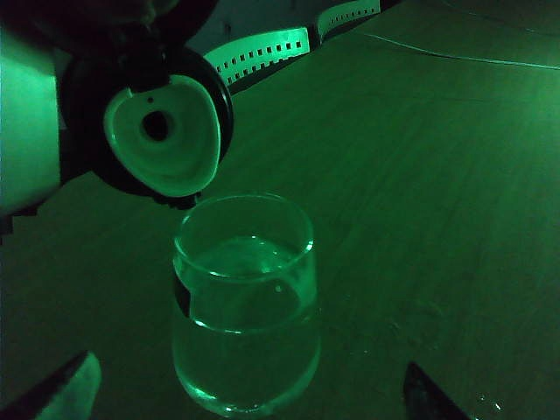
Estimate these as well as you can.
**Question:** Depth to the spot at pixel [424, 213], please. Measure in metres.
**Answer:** 0.553 m.

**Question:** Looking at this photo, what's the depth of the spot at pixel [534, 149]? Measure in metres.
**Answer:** 0.711 m.

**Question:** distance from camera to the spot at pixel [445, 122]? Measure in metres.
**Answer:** 0.796 m.

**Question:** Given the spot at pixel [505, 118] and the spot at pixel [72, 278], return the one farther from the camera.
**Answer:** The spot at pixel [505, 118].

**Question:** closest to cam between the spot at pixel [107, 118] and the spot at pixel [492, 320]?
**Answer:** The spot at pixel [107, 118].

